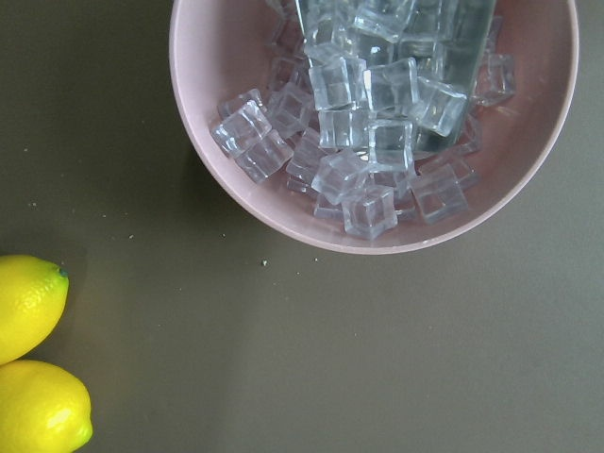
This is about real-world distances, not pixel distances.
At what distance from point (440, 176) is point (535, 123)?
0.187 feet

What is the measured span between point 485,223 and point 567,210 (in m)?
0.059

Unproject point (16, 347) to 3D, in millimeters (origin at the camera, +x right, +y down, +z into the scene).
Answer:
(-183, 78, 277)

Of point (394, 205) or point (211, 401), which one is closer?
point (394, 205)

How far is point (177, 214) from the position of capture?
0.319 m

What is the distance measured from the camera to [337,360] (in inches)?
12.75

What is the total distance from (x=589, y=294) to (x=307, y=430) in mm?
231

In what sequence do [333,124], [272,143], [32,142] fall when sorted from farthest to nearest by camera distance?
[32,142] > [272,143] > [333,124]

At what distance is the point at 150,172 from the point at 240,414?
0.192 m

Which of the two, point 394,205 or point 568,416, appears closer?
point 394,205

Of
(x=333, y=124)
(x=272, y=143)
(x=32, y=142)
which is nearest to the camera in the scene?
(x=333, y=124)

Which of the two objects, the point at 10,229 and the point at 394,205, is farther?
the point at 10,229

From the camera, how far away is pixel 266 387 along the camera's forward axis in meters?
0.326

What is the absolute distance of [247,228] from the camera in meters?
0.319

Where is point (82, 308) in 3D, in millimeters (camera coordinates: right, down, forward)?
(-164, 62, 324)

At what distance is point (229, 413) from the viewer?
12.89 inches

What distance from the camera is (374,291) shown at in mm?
320

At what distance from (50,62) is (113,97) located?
0.052 m

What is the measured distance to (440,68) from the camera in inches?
8.92

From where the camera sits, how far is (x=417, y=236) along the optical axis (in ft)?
0.751

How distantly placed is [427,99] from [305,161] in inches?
2.96

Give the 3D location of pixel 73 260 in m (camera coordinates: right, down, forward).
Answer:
(-0.170, 0.026, 0.322)

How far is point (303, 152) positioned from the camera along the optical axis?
254 millimetres
